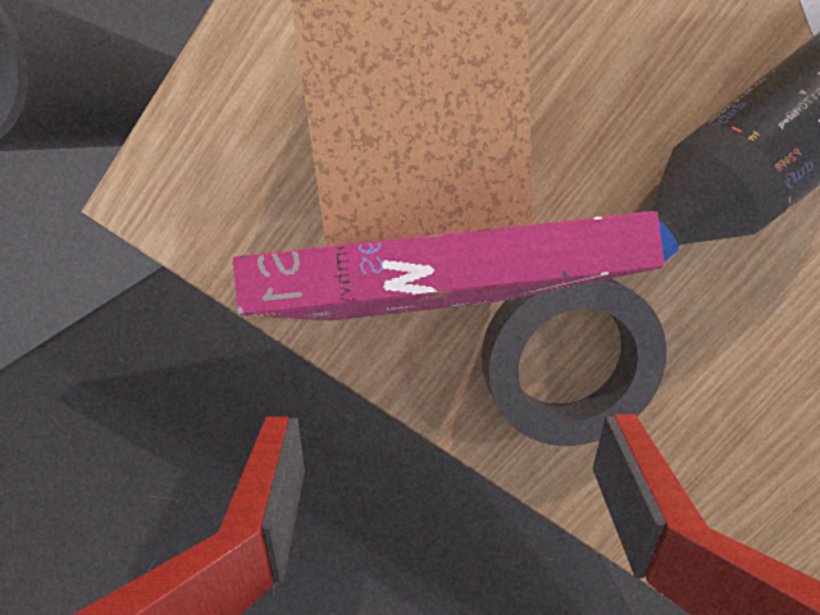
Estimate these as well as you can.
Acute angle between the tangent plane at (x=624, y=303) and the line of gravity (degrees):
90
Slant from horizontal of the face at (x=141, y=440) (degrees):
90
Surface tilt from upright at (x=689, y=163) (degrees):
18
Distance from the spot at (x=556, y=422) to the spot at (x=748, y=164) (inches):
7
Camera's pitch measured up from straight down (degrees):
18
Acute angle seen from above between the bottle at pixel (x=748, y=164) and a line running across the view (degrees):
39
